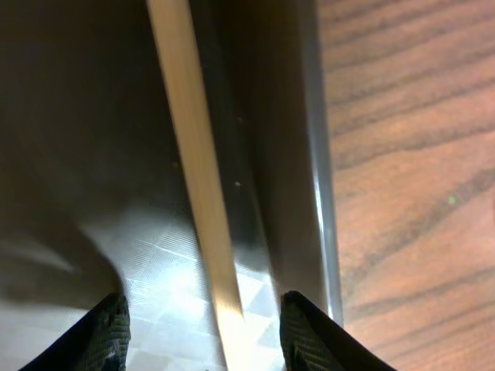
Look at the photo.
The gap between the jaw tips and the chopstick is about 3.7 cm.
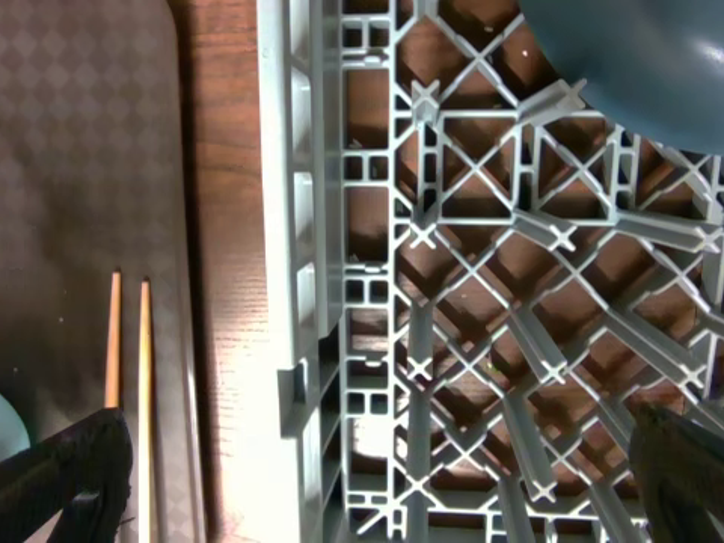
The gap between the jaw tips and the large dark blue bowl near (691,76) is about 16.8 cm.
